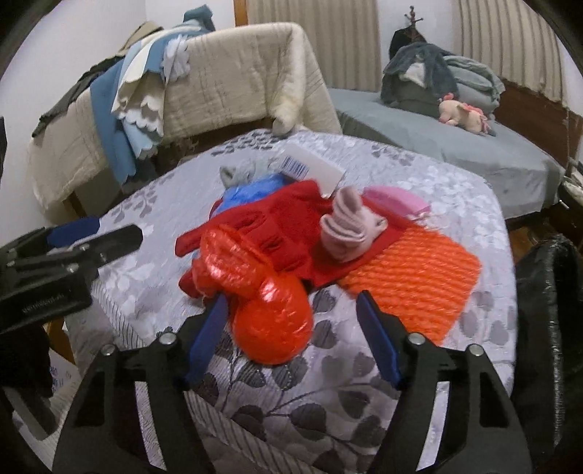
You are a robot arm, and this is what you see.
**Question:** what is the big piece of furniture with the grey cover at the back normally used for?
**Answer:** it's a bed, so it's for sleeping or resting on.

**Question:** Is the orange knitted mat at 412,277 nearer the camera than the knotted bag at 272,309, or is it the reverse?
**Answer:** the knotted bag

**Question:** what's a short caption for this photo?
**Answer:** robot gripper over a cluttered bedroom table

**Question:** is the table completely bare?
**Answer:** no, it's got things on it

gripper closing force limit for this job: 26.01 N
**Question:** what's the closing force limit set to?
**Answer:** 26.01 N

